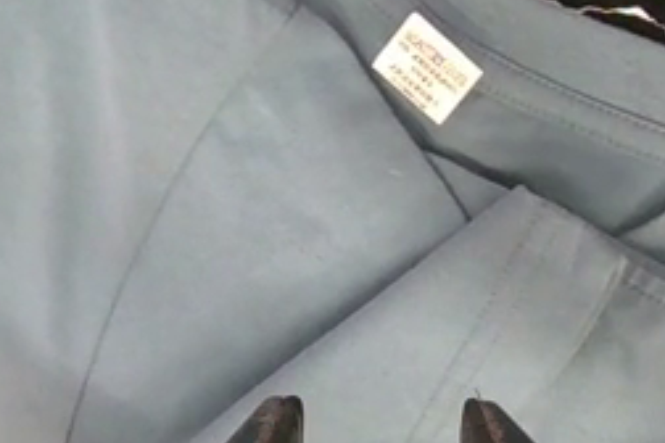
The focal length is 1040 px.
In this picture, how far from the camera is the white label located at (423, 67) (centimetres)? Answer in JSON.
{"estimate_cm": 27.8}

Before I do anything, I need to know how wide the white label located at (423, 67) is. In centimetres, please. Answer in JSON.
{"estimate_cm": 2.5}

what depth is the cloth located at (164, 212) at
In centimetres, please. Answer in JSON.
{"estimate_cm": 33.0}

